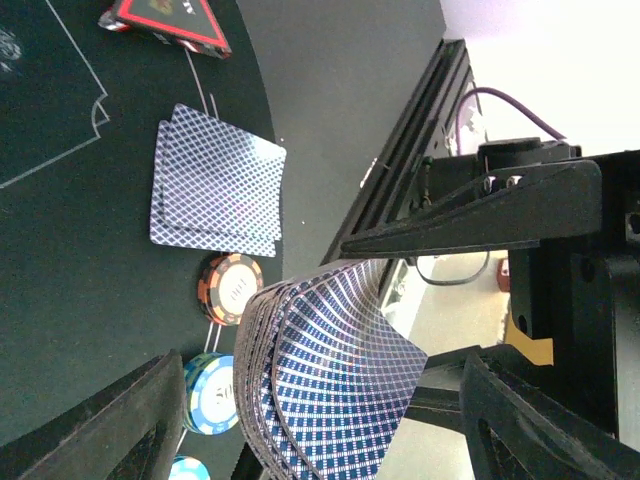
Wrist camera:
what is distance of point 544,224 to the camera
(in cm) 11.2 cm
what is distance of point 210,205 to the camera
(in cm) 21.4 cm
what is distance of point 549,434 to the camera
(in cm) 6.4 cm
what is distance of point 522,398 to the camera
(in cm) 7.3 cm
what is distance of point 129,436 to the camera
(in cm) 7.7 cm
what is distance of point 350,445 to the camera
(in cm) 10.8 cm
